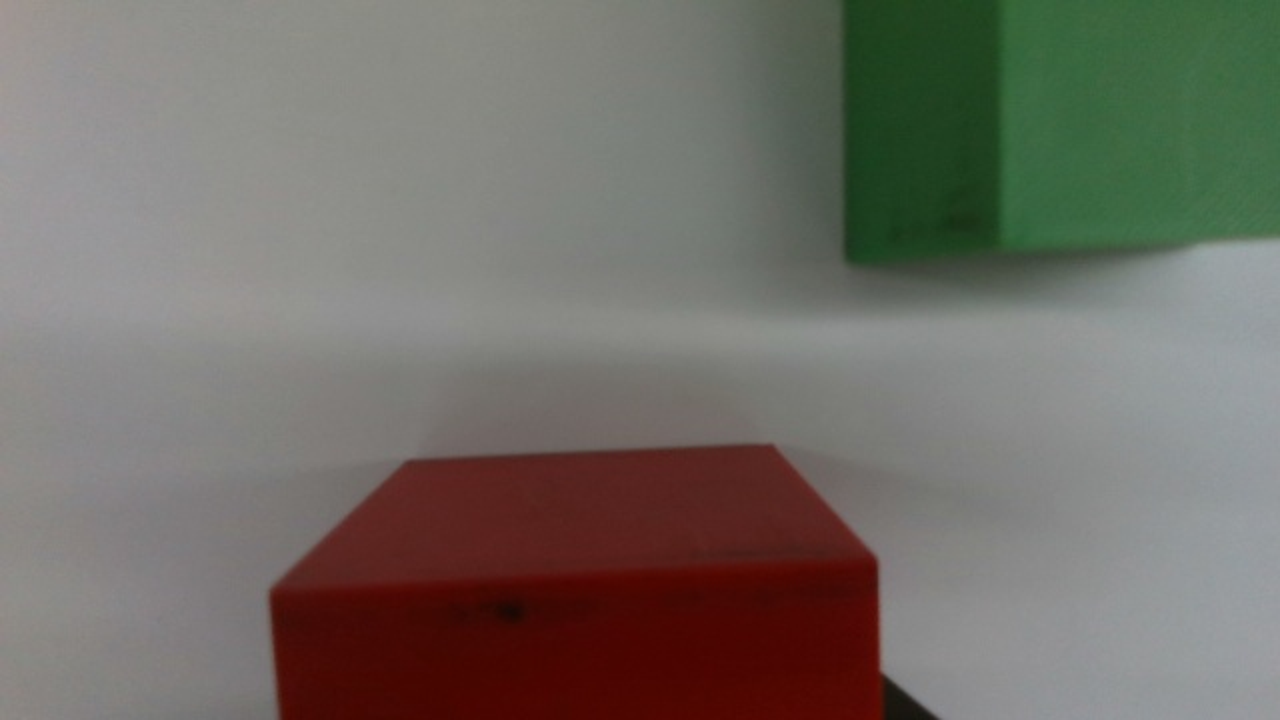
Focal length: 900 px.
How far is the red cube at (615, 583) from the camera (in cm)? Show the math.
Real size ≈ 5.5 cm
Edges: (277, 583), (877, 583)
Size in pixels = 877 - 277 = 600 px
Distance = focal length * real size / size in pixels = 900 * 5.5 / 600 = 8.2 cm
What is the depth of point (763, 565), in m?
0.083
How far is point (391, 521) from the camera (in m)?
0.103
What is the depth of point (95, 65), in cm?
12.8
